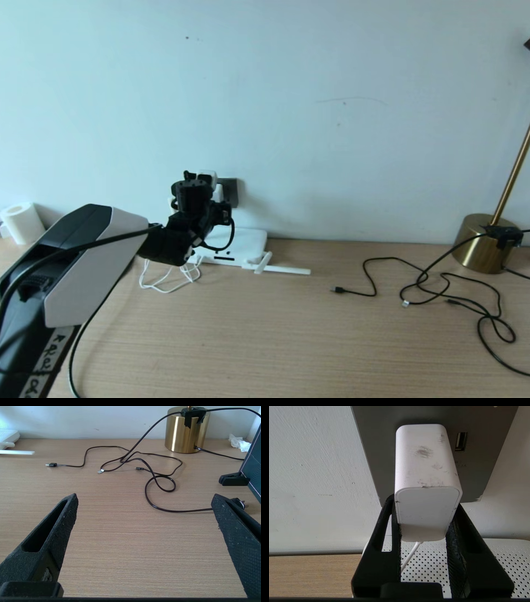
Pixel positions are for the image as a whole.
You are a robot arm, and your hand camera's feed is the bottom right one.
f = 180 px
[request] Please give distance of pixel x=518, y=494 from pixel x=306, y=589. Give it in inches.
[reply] About 10.0 inches, straight-line.
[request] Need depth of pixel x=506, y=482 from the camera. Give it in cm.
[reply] That's 13.0 centimetres.
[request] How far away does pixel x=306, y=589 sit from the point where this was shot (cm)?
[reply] 22.0 centimetres from the camera.
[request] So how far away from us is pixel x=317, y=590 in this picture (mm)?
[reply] It's about 219 millimetres away.
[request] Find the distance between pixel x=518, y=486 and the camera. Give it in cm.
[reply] Approximately 13.2 centimetres.
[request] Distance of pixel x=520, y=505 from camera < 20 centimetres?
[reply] Yes.
